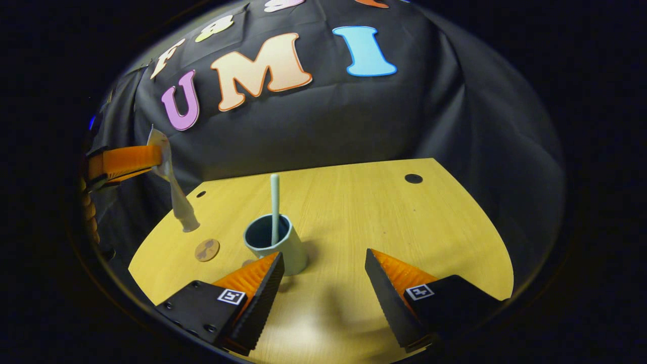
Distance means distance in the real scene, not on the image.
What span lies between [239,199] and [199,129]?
1.390 ft

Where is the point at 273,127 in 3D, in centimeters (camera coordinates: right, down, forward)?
(-18.1, -23.7, 51.9)

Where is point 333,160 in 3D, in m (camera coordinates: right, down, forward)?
(0.034, -0.107, 0.581)

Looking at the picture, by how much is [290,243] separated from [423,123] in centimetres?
58.6

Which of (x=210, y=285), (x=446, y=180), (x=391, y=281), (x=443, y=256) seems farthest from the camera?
(x=446, y=180)

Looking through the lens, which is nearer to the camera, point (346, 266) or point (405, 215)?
point (346, 266)

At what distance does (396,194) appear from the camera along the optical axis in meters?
0.376

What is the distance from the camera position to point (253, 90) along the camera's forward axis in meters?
0.435

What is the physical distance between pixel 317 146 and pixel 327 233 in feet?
1.183

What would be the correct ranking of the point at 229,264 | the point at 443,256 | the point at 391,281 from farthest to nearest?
the point at 229,264 → the point at 443,256 → the point at 391,281

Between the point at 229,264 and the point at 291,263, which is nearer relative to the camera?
the point at 291,263

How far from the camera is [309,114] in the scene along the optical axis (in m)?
0.485

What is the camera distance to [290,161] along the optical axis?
0.599m

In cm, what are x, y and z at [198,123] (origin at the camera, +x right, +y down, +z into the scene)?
(-54.4, -31.0, 49.1)

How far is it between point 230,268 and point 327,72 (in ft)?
2.129

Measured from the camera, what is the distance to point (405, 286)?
0.075m

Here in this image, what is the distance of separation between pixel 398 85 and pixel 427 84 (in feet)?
0.422

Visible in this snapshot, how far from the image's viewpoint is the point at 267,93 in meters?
0.444

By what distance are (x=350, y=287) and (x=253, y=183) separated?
0.529 m

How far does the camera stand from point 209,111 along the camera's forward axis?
0.473 m

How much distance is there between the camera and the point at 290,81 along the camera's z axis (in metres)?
0.418

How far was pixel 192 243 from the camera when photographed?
12.43 inches

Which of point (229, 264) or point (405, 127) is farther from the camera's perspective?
point (405, 127)
